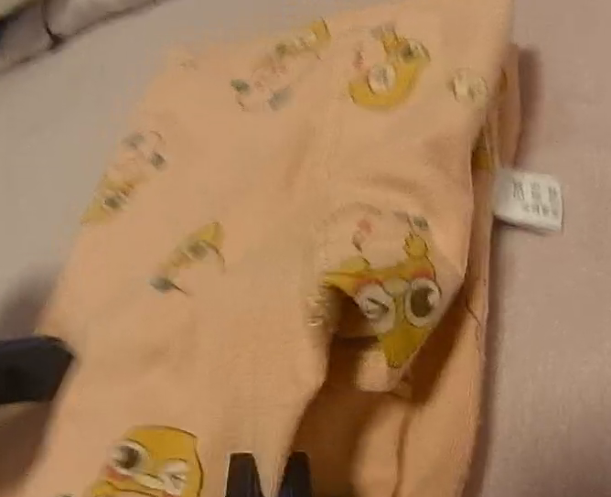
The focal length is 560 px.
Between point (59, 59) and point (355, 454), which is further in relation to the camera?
point (59, 59)

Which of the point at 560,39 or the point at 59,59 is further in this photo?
the point at 59,59

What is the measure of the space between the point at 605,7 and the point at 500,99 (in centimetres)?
9.4

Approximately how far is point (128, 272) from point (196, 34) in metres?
0.225

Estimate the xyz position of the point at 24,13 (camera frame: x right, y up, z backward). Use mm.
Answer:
(-283, 255, -505)

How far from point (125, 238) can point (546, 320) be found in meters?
0.157

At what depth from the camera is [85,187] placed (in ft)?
0.916

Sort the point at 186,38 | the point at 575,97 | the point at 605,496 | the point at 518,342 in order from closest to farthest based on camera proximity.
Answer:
1. the point at 605,496
2. the point at 518,342
3. the point at 575,97
4. the point at 186,38

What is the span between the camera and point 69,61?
46.7 cm

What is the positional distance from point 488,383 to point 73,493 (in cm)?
12.3

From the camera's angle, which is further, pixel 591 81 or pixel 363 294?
pixel 591 81

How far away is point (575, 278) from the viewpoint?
13.4 centimetres

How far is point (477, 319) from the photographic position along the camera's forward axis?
137mm

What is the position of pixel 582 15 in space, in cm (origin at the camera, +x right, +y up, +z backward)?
(11.6, 10.1, -20.4)

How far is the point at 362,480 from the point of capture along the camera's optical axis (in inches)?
4.99

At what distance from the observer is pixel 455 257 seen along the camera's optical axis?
0.459ft

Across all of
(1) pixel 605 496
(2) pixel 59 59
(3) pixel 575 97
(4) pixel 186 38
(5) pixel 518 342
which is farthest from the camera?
(2) pixel 59 59

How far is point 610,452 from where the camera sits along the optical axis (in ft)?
0.340

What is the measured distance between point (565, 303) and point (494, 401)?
0.032 m

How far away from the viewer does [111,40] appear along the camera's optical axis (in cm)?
44.6

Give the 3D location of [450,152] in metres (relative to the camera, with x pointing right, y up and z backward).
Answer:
(0.041, 0.028, -0.158)

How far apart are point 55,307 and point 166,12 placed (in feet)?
1.046

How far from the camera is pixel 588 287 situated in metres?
0.131
